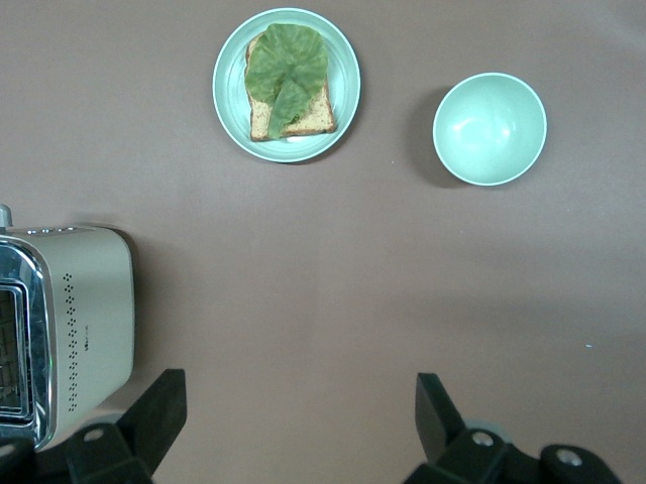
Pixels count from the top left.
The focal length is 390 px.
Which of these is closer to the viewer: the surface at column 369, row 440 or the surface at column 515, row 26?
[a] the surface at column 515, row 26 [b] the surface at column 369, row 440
[a] the surface at column 515, row 26

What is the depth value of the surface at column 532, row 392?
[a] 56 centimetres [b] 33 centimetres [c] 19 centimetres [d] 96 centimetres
[a] 56 centimetres

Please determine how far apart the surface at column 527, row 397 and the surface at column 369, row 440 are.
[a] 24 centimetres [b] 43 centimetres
[a] 24 centimetres

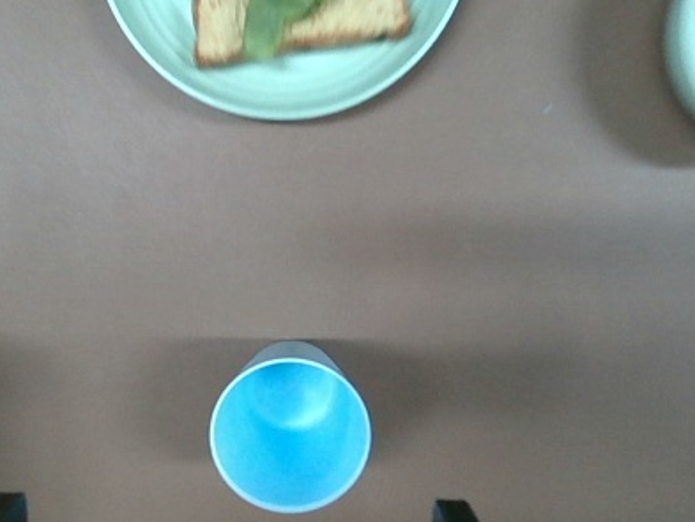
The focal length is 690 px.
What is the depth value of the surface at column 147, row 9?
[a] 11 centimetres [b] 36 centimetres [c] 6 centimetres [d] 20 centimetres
[b] 36 centimetres

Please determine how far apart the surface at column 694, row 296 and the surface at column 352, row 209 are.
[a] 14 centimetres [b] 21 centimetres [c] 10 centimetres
[b] 21 centimetres

